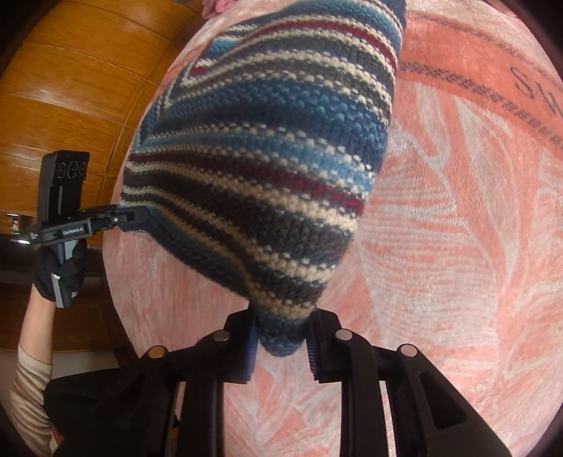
In camera coordinates, the blanket at (457, 246) has a depth of 98 millimeters.
The distance from point (410, 350) to point (148, 364) is 97 millimeters.
In this image, the depth of point (148, 364) is roughly 56 millimeters.
Judging by eye, point (392, 303) is 117 millimeters from the camera.
